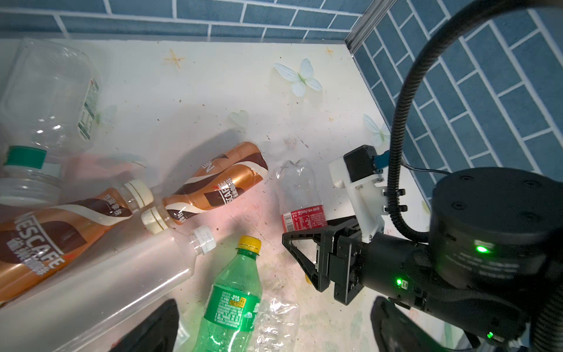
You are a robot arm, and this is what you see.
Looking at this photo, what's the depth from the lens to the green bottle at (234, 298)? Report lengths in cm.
21.3 cm
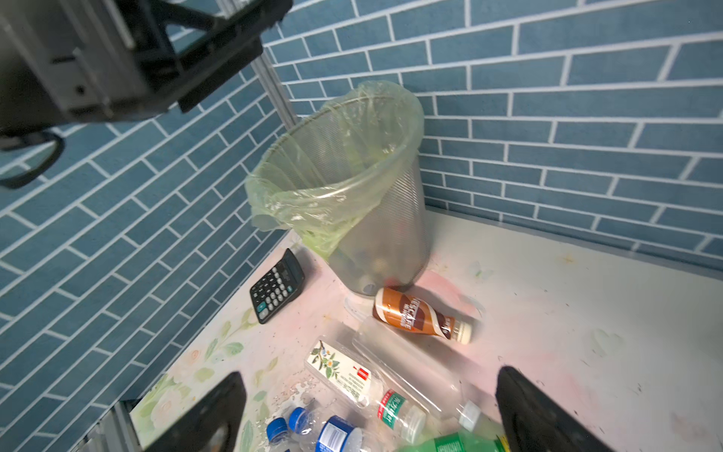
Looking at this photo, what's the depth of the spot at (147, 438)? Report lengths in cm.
50.1 cm
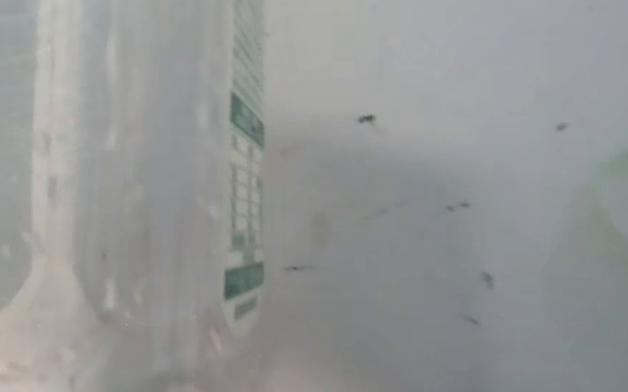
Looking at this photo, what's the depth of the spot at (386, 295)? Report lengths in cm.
11.3 cm
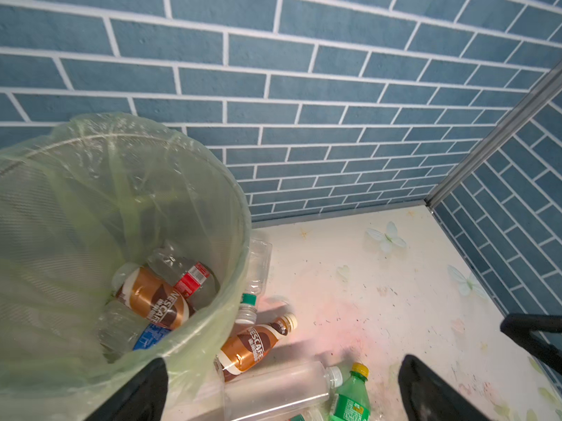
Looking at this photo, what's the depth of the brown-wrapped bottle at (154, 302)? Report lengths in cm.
34.6 cm
